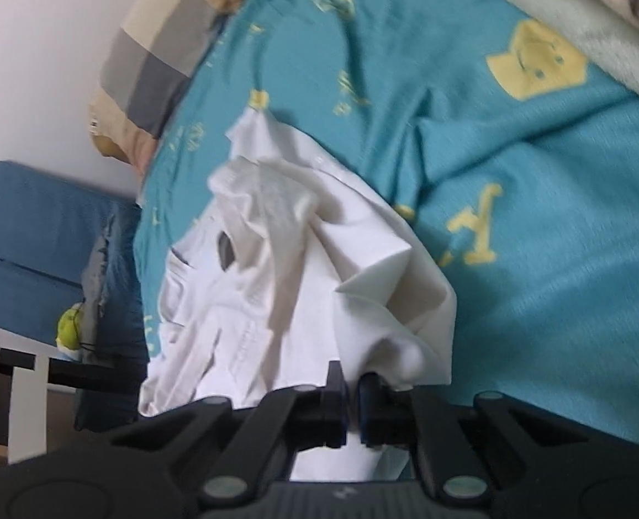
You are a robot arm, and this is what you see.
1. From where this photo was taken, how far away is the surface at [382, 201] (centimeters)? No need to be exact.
Roughly 24 centimeters
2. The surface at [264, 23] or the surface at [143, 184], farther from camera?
The surface at [143, 184]
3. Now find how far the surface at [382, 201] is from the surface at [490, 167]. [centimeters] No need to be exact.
Roughly 7 centimeters
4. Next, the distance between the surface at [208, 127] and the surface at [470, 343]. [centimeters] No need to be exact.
Roughly 57 centimeters
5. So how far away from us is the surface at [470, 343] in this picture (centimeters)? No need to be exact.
Roughly 19 centimeters
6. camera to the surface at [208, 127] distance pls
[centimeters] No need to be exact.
Roughly 63 centimeters
